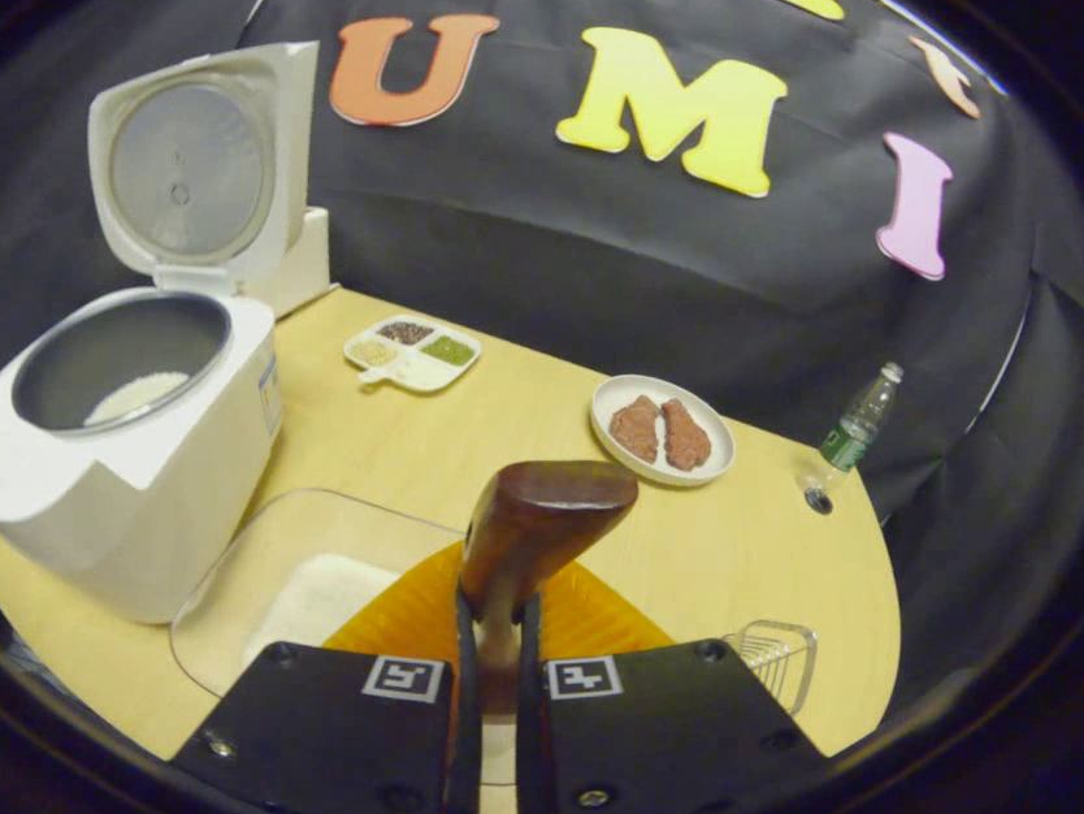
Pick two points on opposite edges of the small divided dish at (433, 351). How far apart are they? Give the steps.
Physical size ≈ 17.8 cm
Opposite edges: (347, 340), (472, 364)
Size in pixels = √((472 − 347)² + (364 − 340)²) = 127 px
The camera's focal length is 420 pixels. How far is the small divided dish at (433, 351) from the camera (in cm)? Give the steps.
Depth = focal length × physical size / size in pixels = 420 × 17.8 / 127 = 58.9 cm
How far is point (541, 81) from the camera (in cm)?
51.9
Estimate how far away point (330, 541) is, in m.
0.30
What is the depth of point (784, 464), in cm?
48.2
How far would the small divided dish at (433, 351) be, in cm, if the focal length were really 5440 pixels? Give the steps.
Depth = focal length × physical size / size in pixels = 5440 × 17.8 / 127 = 762.5 cm
